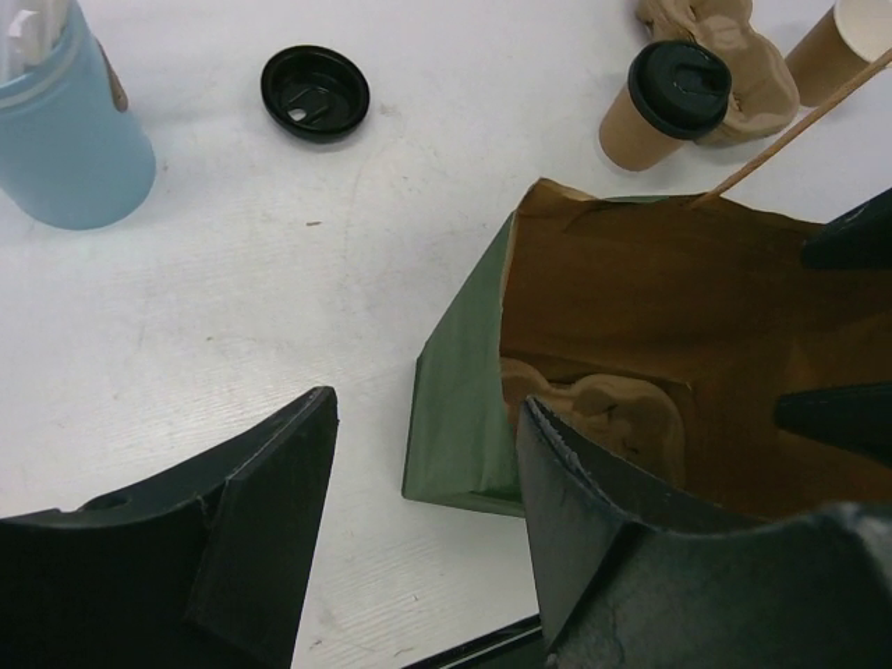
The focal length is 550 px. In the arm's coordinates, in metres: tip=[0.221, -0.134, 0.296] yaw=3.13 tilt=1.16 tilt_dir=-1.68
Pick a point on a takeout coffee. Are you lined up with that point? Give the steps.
Takeout coffee: at (666, 119)
Going straight down, the gripper lands at: (355, 458)
Gap right in the image: about 0.226 m
Gap up in the image: about 0.267 m
Image right, in the arm's axes = (cos(yaw), sin(yaw)) = (cos(3.13), sin(3.13)) = (-1.000, 0.012)
Image up, in the arm's axes = (-sin(yaw), cos(yaw)) = (-0.012, -1.000)
Move = gap right * image right + gap up * image up = 0.226 * (-1.000, 0.012) + 0.267 * (-0.012, -1.000) = (-0.229, -0.264) m
Goal = tip + move = (0.221, -0.134) + (-0.229, -0.264) = (-0.008, -0.398) m
Distance to move = sqrt((-0.229)^2 + (-0.264)^2) = 0.349 m
Lined up (within 0.02 m)? 0.349 >= 0.02, so no
